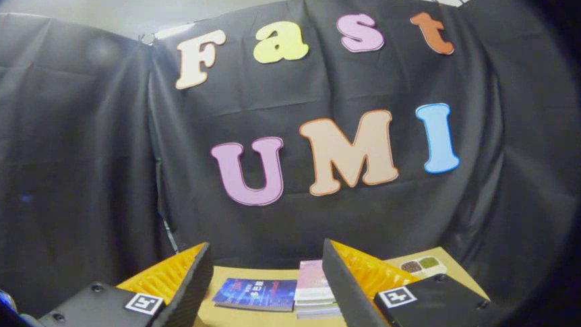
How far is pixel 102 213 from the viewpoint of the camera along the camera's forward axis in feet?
1.98

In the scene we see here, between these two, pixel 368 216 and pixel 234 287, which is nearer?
pixel 234 287

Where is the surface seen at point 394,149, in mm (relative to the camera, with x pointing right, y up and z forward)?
(405, 61, 792)

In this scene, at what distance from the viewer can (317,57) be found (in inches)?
31.94

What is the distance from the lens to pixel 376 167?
810 millimetres

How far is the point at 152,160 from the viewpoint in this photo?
0.93 metres

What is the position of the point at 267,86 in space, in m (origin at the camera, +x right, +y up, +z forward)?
(-0.088, 0.363, 0.858)

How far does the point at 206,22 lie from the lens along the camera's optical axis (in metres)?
0.89

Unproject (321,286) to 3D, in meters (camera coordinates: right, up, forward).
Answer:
(0.100, -0.405, 0.545)

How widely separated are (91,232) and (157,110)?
73.9 centimetres

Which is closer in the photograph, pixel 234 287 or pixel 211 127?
pixel 234 287

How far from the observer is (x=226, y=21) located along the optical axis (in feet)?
2.86

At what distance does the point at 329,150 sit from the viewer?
0.83 m

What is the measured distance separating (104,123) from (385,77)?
3.914ft

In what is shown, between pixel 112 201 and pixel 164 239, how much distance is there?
368mm

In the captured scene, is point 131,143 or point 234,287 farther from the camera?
point 131,143

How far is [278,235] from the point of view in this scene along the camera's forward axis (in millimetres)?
903

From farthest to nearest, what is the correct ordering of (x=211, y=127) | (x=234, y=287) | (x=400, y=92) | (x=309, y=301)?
(x=211, y=127) > (x=400, y=92) > (x=234, y=287) > (x=309, y=301)

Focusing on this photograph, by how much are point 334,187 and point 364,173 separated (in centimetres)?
13.3

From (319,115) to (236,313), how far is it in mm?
851

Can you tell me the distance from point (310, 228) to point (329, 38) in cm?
92.2

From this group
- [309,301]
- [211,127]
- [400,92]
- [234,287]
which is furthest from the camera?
[211,127]

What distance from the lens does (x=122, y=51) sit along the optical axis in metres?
0.75
